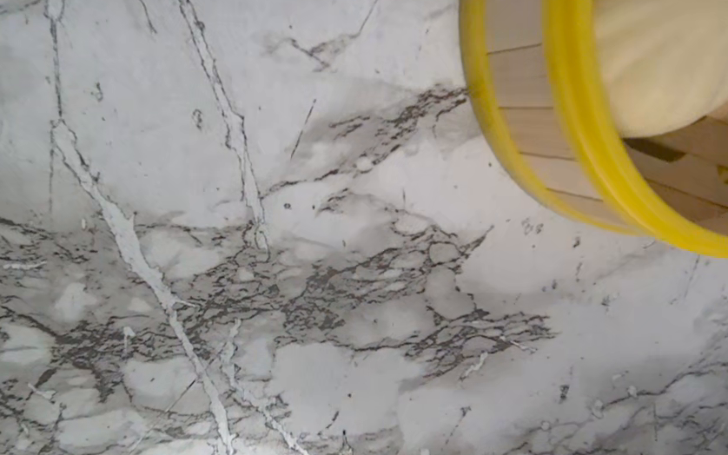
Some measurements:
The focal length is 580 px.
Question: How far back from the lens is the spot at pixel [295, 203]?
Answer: 22.2 cm

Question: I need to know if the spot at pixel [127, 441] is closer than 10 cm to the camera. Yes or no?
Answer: No

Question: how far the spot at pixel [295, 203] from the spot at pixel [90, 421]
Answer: 11.3 cm

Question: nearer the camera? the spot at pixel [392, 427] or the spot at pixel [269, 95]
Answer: The spot at pixel [269, 95]

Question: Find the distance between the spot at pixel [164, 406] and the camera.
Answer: 21.9 cm

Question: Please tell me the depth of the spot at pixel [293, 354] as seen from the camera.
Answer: 23.2 cm

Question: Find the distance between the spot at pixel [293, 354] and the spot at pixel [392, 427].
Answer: 5.6 cm

